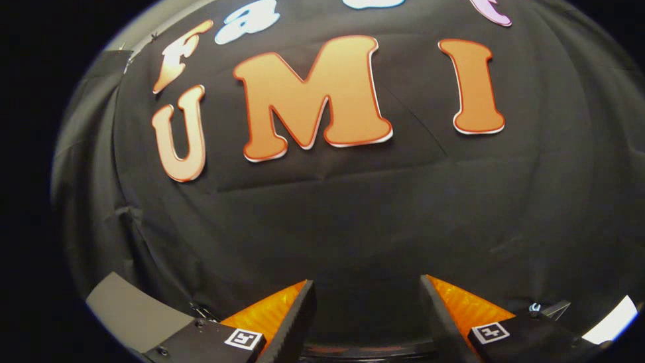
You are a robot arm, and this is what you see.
how far away is the black cloth wall seen at (366, 215) from the camera in this shot
Give it in centimetres. Leave out the unit.
53.0
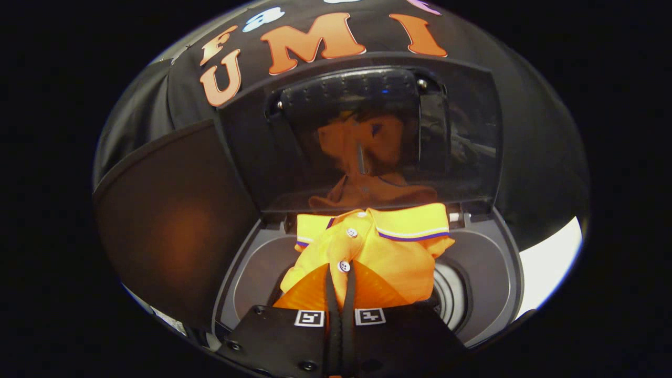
how far away is the spot at (316, 70) from the camera in this shot
Give it in centimetres. Leave out the unit.
45.6
